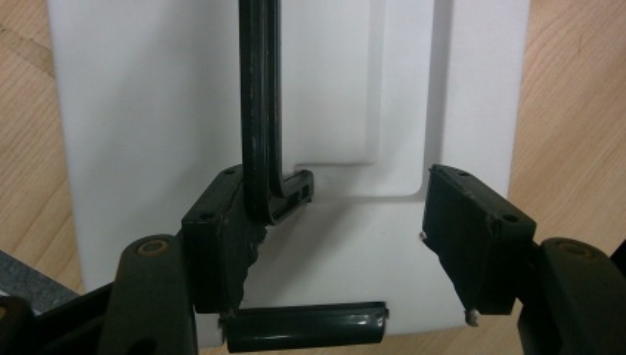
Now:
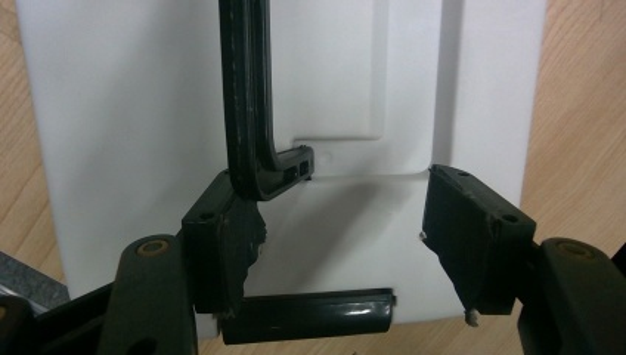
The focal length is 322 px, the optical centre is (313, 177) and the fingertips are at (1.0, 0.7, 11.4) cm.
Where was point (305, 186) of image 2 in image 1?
[306, 207]
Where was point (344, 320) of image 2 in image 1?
[340, 330]
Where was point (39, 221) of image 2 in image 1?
[59, 234]
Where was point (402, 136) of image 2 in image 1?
[394, 160]
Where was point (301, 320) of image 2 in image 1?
[300, 330]
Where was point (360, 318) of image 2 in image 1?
[356, 329]
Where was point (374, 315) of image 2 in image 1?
[368, 327]
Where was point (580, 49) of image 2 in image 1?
[561, 81]
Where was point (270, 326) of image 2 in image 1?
[271, 335]
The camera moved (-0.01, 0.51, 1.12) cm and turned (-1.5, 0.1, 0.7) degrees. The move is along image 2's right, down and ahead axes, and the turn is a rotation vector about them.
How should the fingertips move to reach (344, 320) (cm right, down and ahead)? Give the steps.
In image 1: (340, 330)
Lens distortion: small
Without the rotation = (340, 330) rotated by (1.5, -0.1, -0.7) degrees = (341, 319)
Parallax in x = 341 - 344 = -3 px, too small to triangulate
Estimated depth ≈ 12.8 cm
Right of the camera = (x - centre x) · depth / focal length = (344 - 313) · 12.8 / 322 = 1.2 cm
Down from the camera = (y - centre y) · depth / focal length = (320 - 177) · 12.8 / 322 = 5.7 cm
Offset = (right, down, depth) - fingertips = (1.2, 5.7, 12.8) - (1.0, 0.7, 11.4) = (0.2, 5.0, 1.4) cm
Between the fingers? no
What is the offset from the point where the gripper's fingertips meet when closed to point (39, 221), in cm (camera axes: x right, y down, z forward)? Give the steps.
In image 1: (59, 234)
Lens distortion: small
Without the rotation = (59, 234) rotated by (1.5, -0.1, -0.7) degrees = (60, 229)
Parallax in x = 60 - 39 = 21 px
Pixels from centre = 60 - 313 = -253 px
Depth = (focal length · move right - pixels from centre · move ahead) / parallax = (322 · (-0.01) - (-253) · 1.12) / 21 = (-3.22 - (-283.36)) / 21 = 280.14 / 21 = 13.3 cm
Right of the camera ≈ -11.5 cm
Down from the camera ≈ 1.8 cm
Offset = (right, down, depth) - fingertips = (-11.5, 1.8, 13.3) - (1.0, 0.7, 11.4) = (-12.5, 1.1, 1.9) cm
Between the fingers? no
